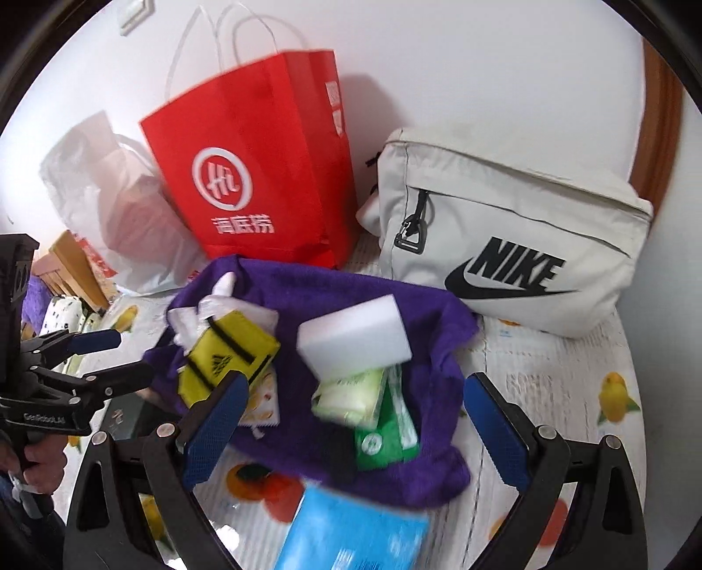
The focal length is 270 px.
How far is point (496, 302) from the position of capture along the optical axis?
25.2cm

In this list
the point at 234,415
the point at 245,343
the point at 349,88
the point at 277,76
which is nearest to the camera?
the point at 234,415

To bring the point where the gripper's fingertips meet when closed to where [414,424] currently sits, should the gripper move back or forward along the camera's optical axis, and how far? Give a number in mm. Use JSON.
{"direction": "forward", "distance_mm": 78}

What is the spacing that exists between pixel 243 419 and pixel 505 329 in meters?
0.30

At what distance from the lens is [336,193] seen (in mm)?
299

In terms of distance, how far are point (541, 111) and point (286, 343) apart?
44.9 cm

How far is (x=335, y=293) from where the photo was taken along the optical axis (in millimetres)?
316

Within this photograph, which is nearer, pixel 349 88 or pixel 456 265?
pixel 456 265

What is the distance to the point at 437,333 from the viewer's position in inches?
9.88

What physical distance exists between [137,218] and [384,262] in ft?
1.19

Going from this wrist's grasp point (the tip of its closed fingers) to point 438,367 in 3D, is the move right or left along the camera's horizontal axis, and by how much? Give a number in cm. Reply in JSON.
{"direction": "right", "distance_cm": 6.8}

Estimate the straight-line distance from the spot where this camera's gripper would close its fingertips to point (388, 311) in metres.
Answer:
0.08

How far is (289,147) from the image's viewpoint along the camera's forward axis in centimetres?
21.8

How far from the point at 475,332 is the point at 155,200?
482 millimetres

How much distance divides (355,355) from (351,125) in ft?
0.97

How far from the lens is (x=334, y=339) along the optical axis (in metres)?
0.20

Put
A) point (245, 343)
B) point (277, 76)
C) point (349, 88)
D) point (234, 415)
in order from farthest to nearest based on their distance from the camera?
point (349, 88), point (245, 343), point (277, 76), point (234, 415)

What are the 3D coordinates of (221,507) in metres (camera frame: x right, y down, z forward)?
(-0.132, 0.204, 0.178)

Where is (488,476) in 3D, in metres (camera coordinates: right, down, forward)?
(0.114, 0.155, 0.177)

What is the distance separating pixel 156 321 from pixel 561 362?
0.56m

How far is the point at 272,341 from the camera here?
0.25 meters

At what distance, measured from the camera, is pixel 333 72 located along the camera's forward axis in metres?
0.22

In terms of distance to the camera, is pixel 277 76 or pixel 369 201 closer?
pixel 277 76

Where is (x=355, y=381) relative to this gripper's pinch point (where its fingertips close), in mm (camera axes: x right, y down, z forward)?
(-2, 33, 90)

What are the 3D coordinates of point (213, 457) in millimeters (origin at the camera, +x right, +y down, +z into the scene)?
(-50, 56, 73)

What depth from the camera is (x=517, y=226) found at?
0.689 feet

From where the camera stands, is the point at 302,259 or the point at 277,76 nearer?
the point at 277,76
